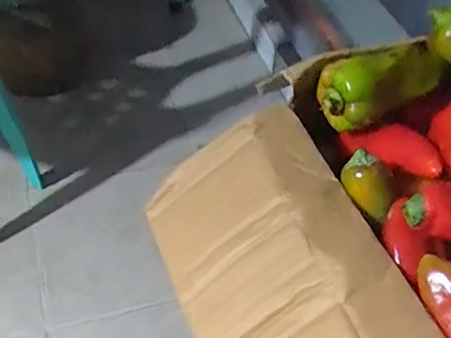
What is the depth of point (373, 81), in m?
0.367
